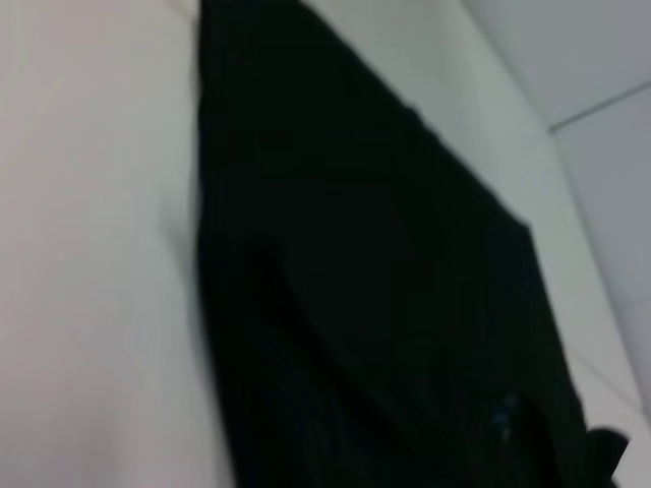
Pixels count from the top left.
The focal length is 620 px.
Of the shirt at [357, 305] and point [108, 443], nearest the camera position is point [108, 443].
Point [618, 55] appears at a camera distance of 1.031 m.
The z-distance from the camera to point [104, 15] is 0.270 m.
The vector from the shirt at [357, 305] to point [618, 55] has a length of 0.906 m.
